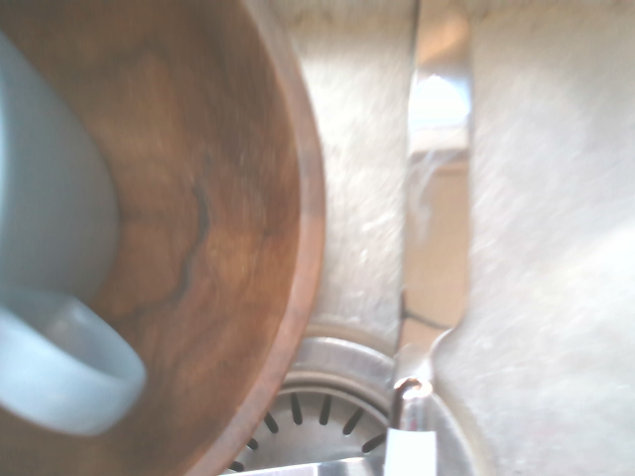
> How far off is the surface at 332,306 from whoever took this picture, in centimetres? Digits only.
17.3
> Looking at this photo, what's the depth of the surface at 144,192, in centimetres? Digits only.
17.4
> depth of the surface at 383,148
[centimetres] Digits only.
17.7
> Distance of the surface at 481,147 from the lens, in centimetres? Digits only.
17.2
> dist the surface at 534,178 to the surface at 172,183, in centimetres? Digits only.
10.3
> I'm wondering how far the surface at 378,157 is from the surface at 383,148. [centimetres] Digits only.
0.3
